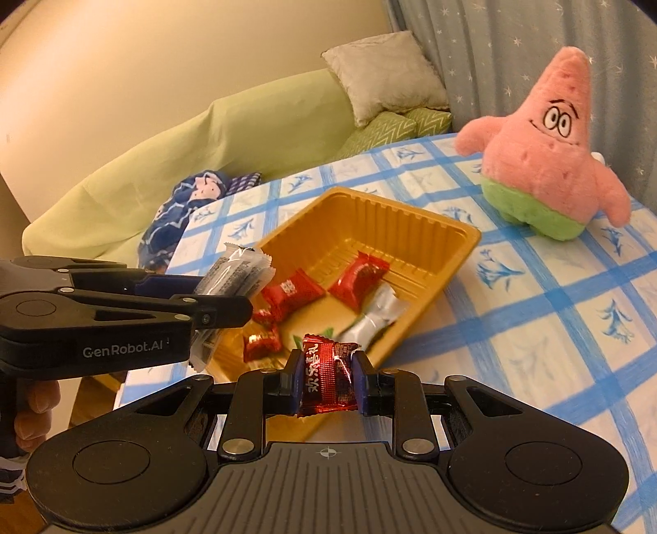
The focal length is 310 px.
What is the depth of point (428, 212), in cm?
31.8
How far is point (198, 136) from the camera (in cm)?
121.8
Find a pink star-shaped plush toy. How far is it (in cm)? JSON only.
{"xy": [541, 177], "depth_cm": 25.4}
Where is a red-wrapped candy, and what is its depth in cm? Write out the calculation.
Position in the image: (366, 271)
Endpoints: (343, 302), (374, 256)
Apparent size = √((374 − 343)² + (302 − 256)²) = 55 px
True size ≈ 6.2 cm
Depth = focal length × true size / apparent size = 310 × 6.2 / 55 = 34.9 cm
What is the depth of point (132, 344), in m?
0.093
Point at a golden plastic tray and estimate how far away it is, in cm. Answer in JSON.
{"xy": [425, 247], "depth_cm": 33.1}
